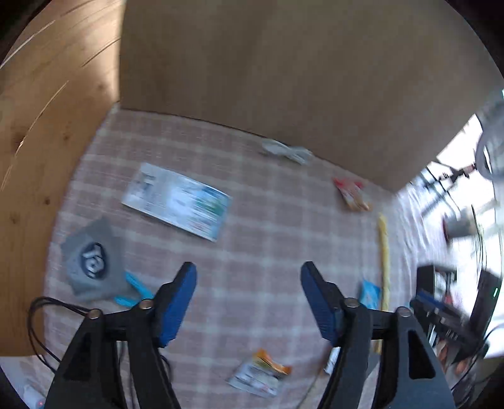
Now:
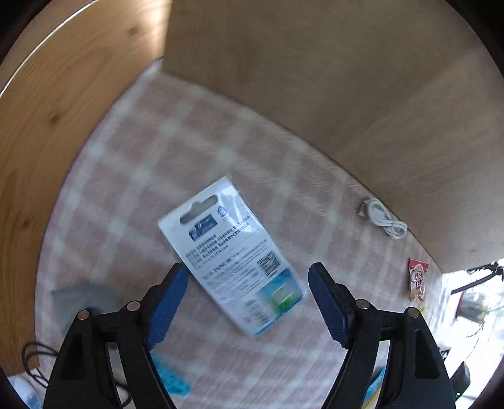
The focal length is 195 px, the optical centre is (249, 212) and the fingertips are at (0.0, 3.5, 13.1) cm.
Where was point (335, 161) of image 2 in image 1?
[231, 127]
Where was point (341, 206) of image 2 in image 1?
[244, 151]
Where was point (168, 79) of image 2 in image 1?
[123, 112]
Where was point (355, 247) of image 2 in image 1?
[265, 174]
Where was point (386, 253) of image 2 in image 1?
[301, 175]
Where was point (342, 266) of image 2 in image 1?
[260, 187]
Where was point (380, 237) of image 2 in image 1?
[290, 165]
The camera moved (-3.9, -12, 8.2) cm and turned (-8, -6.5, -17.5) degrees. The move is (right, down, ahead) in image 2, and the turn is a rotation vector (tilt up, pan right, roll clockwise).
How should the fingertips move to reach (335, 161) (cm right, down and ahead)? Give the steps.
Match in image 1: (231, 127)
Lens distortion: too large to triangulate
Depth ≈ 19.4 cm
Right of the camera ≈ 9.4 cm
Down from the camera ≈ -5.5 cm
From the fingertips = (right, down, depth) - fingertips = (9.4, -5.5, 19.4) - (0.0, 3.5, 13.1) = (9.4, -9.0, 6.3) cm
Between the fingers? no
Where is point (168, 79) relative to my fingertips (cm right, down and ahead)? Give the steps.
Match in image 1: (123, 112)
Lens distortion: too large to triangulate
Depth ≈ 15.7 cm
Right of the camera ≈ -8.6 cm
Down from the camera ≈ -14.1 cm
From the fingertips = (right, down, depth) - fingertips = (-8.6, -14.1, 15.7) - (0.0, 3.5, 13.1) = (-8.6, -17.6, 2.6) cm
Between the fingers? no
